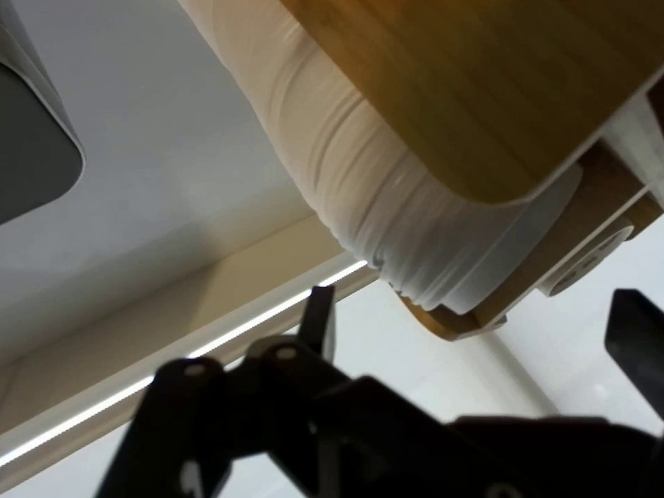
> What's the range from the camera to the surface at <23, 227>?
~64.7 cm
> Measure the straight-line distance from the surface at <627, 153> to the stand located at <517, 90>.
~4.8 cm
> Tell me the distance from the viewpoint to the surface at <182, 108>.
~63.0 cm
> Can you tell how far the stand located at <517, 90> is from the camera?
~13.7 cm
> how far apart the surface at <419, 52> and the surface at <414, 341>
~83.0 cm
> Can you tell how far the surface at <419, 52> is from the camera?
~15.7 cm
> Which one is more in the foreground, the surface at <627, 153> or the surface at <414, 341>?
The surface at <627, 153>
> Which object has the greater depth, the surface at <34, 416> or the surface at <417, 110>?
The surface at <34, 416>
